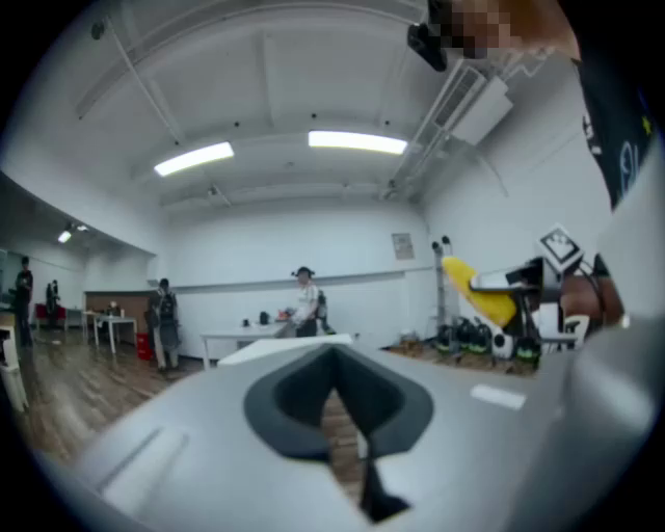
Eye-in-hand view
* **depth of the point at (x=233, y=198):** 2.61 meters
* **depth reading for the point at (x=427, y=190):** 2.90 meters
* **the point at (x=390, y=193) camera depth:** 2.99 meters
* **the point at (x=444, y=181) camera depth:** 2.44 meters
* **the point at (x=254, y=157)/the point at (x=295, y=175) farther from lens:** the point at (x=295, y=175)
* **the point at (x=348, y=290) z distance from camera:** 2.77 meters
